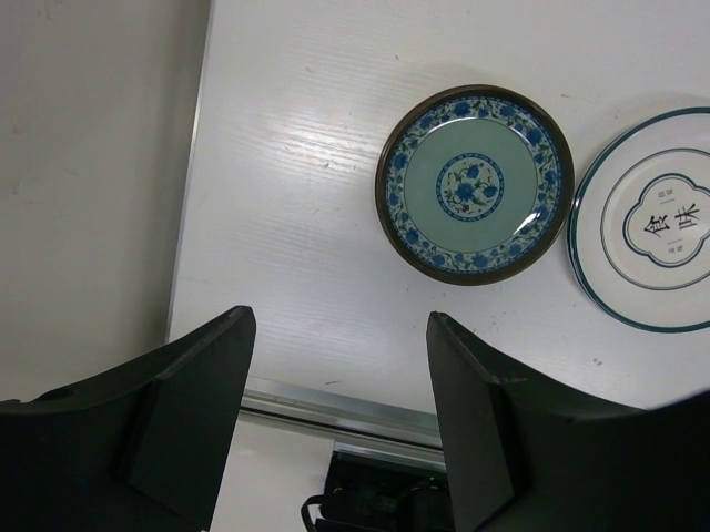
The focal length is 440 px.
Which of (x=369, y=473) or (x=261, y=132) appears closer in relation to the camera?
(x=261, y=132)

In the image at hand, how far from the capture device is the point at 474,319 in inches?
15.25

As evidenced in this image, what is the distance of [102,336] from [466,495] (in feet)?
1.304

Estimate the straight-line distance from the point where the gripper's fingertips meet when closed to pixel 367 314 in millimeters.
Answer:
241

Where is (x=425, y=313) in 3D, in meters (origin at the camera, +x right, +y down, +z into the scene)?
(0.062, 0.038, 0.387)

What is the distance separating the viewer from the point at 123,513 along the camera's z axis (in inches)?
2.90

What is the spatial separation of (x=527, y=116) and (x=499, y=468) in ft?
1.007

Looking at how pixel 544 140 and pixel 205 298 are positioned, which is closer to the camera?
pixel 544 140

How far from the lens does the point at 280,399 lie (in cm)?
41.0

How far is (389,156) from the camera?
32.6 centimetres

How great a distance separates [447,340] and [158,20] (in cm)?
36.7

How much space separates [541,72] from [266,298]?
295 mm

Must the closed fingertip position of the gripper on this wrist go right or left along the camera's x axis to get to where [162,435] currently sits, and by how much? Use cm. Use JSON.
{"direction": "left", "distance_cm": 3.1}

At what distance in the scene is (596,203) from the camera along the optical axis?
1.162 feet

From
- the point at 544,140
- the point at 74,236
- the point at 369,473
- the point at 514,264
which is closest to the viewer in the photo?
the point at 544,140

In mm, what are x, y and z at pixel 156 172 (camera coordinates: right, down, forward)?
(-169, -83, 369)

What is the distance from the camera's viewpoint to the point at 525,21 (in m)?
0.337

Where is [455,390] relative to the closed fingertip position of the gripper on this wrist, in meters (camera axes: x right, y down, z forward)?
(0.030, 0.012, -0.045)

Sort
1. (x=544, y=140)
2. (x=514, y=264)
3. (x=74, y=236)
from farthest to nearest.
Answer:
(x=74, y=236) > (x=514, y=264) > (x=544, y=140)

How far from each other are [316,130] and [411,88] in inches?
3.28

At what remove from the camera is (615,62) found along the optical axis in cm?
34.2

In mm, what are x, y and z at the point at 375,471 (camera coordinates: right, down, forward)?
(20, 193, 415)

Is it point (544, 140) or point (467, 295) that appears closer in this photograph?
point (544, 140)

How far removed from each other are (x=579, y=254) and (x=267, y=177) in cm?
26.6

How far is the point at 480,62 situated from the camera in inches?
13.54

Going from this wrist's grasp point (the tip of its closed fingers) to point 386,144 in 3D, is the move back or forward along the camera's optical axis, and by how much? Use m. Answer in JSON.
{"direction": "forward", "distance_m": 0.175}

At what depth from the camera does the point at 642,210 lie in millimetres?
356
